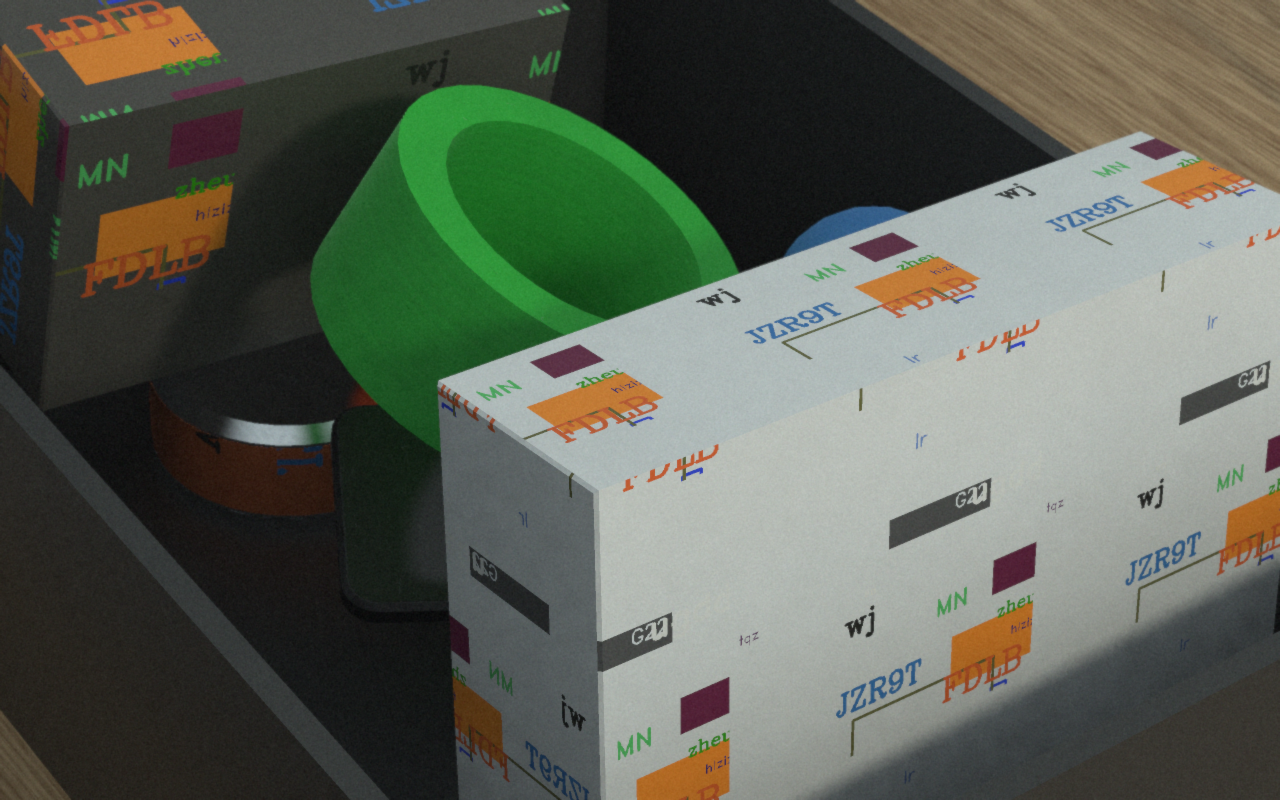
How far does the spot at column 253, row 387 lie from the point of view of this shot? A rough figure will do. approximately 0.89 m
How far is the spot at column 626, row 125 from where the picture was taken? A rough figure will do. approximately 1.04 m
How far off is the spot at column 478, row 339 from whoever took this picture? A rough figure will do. approximately 0.76 m
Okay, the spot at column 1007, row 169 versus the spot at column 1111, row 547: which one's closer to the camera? the spot at column 1111, row 547
